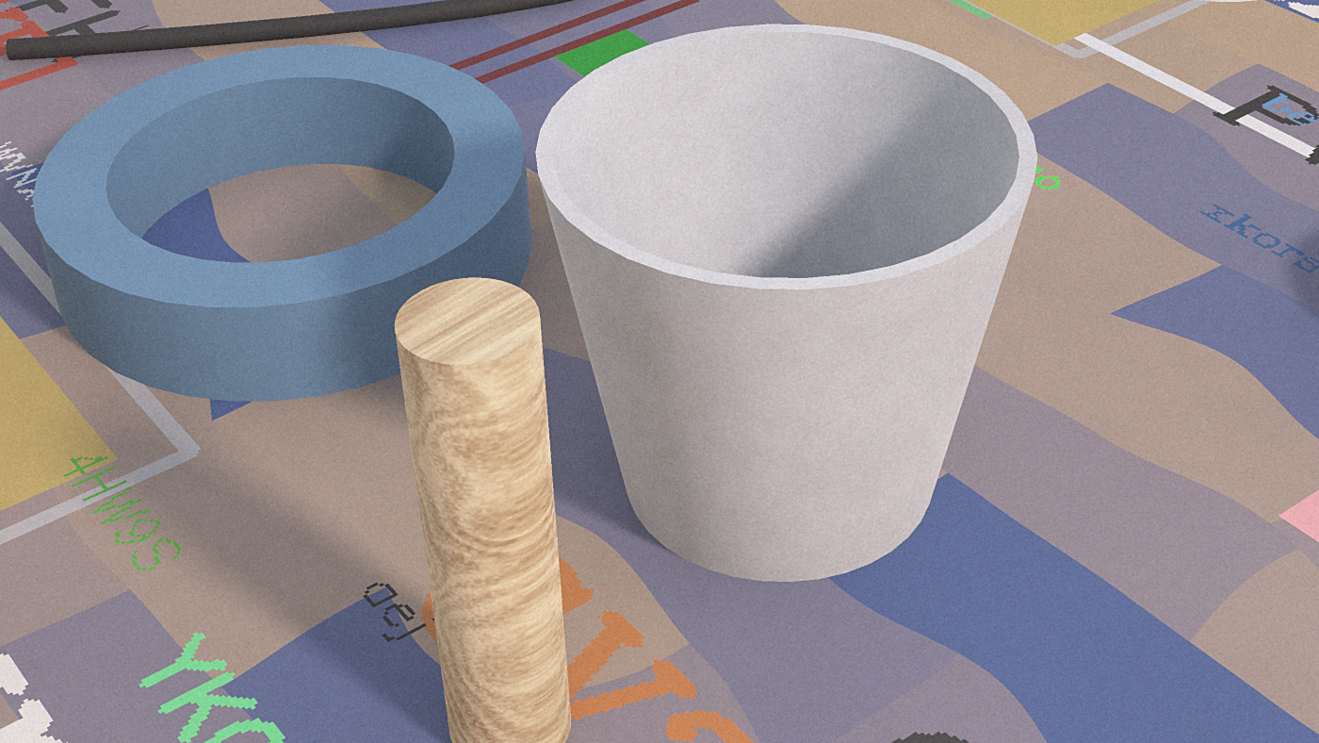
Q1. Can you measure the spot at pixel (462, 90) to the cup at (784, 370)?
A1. approx. 0.166 m

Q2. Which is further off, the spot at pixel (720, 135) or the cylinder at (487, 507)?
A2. the spot at pixel (720, 135)

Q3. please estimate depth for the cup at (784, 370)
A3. approx. 0.311 m

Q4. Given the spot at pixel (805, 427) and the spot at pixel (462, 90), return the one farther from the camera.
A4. the spot at pixel (462, 90)

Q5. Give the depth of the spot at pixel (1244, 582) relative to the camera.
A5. approx. 0.351 m

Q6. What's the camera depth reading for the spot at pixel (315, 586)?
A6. approx. 0.356 m

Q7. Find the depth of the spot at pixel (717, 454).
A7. approx. 0.330 m

